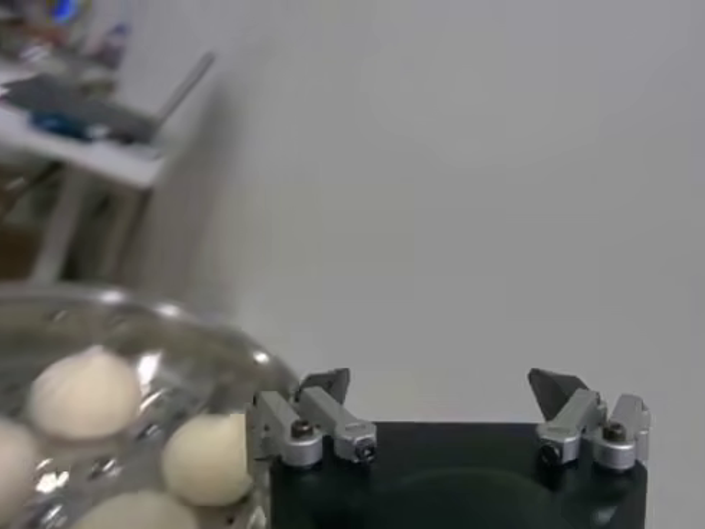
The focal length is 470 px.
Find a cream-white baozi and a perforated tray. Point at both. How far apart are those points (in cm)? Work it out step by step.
Cream-white baozi: at (87, 396), depth ~ 35.8 cm
Perforated tray: at (22, 325), depth ~ 39.3 cm
Gap in the image plane ~ 9.4 cm
Depth gap = 39.3 - 35.8 = 3.5 cm
Total distance = sqrt(gap in the image plane**2 + depth gap**2) = sqrt(9.4**2 + 3.5**2) = 10.0 cm
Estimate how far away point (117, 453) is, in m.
0.36
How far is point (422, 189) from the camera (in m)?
0.63
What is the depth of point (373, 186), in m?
0.71
